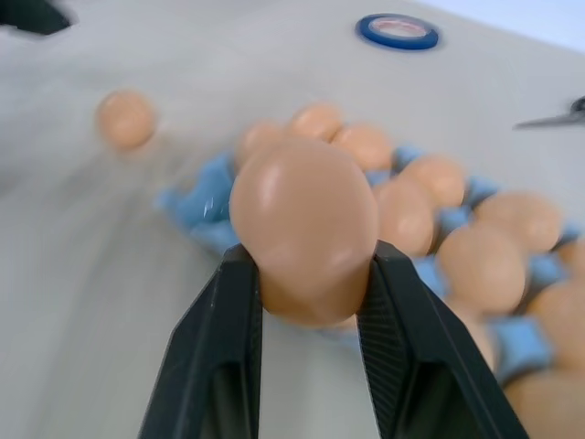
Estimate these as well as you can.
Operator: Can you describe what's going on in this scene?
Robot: A gripper with two dark fingers is holding a brown egg up close to the camera. Behind it, a blue carton full of similar eggs sits on a pale surface, with another round, egg-like object off to the left. A roll of tape and part of a metal tool can be seen further back.
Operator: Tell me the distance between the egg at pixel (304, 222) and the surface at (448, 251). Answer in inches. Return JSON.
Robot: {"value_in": 4.6}
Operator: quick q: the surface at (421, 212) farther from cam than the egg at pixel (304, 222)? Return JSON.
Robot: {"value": true}
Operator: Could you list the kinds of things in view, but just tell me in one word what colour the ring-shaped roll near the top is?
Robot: Blue
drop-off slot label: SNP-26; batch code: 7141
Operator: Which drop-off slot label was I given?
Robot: SNP-26
